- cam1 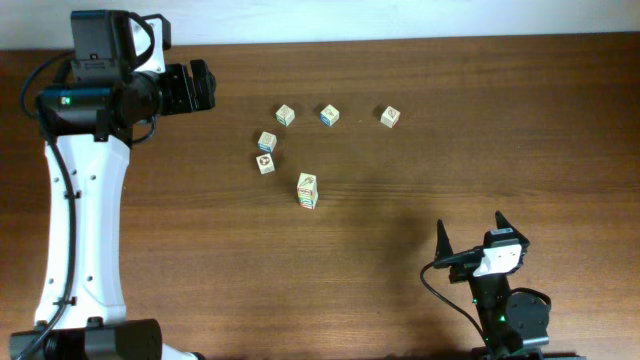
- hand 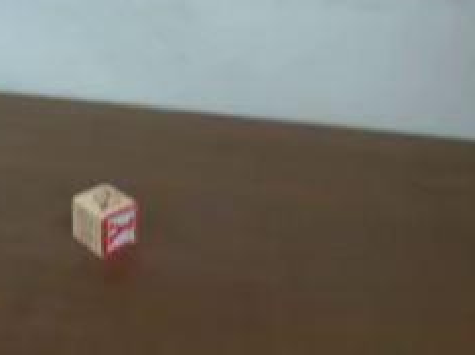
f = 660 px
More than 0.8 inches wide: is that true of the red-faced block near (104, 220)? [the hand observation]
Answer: Yes
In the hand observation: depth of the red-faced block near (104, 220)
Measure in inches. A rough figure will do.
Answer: About 16 inches
